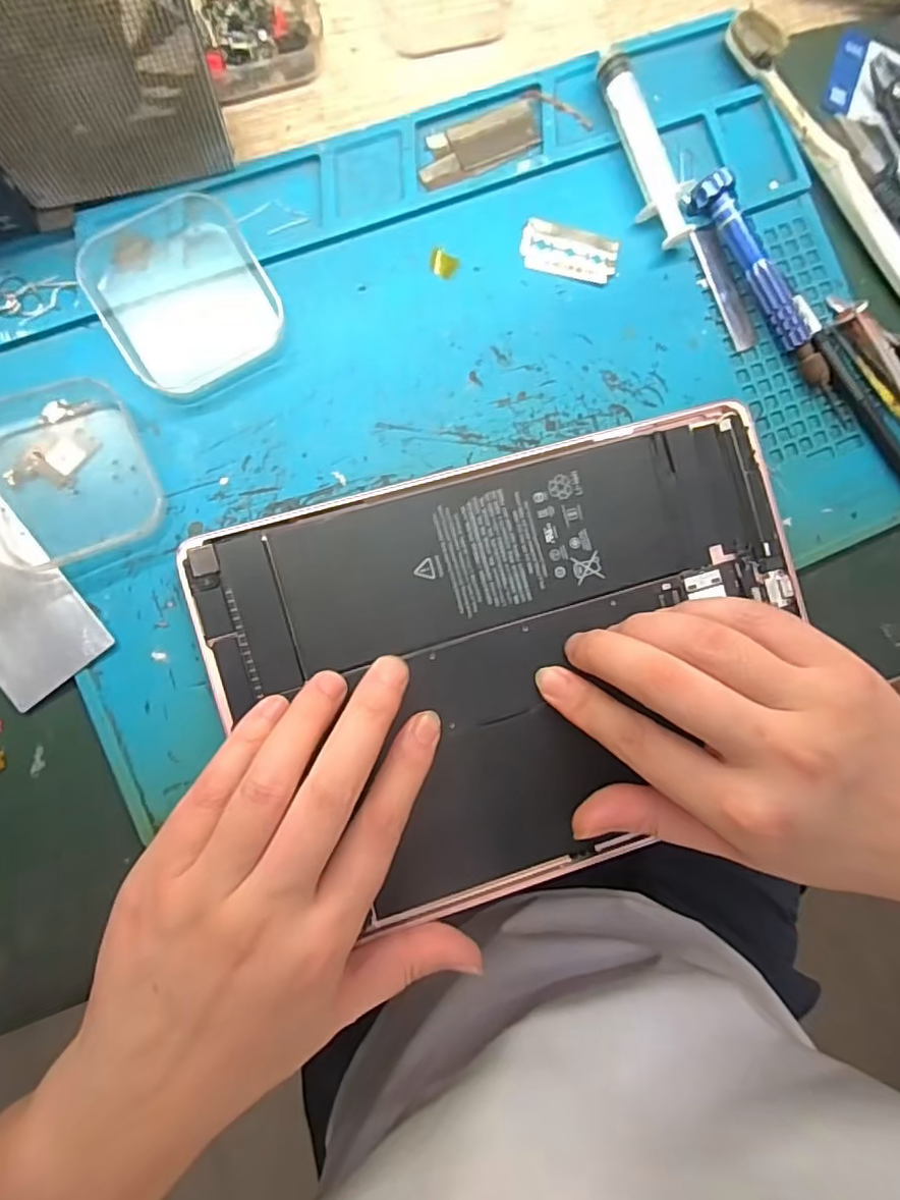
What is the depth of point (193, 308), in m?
0.23
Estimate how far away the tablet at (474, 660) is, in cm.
24.9
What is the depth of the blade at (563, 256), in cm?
26.0
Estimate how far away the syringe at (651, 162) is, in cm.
25.7
